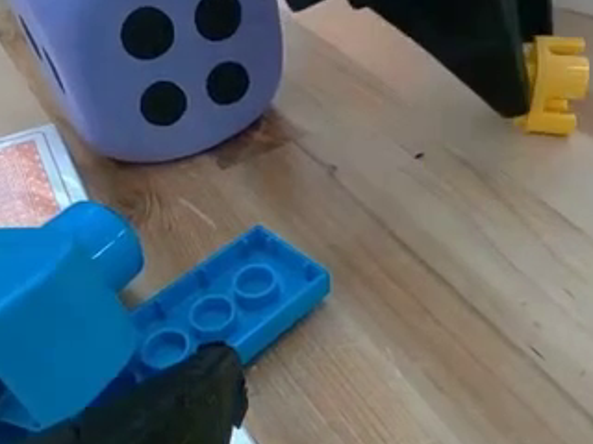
Query: Can you see the yellow brick? (Y/N)
Result: Y
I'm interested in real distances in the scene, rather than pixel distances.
Query: How long would a straight line from point (x=582, y=82) to point (x=480, y=271) be?
Result: 0.086 m
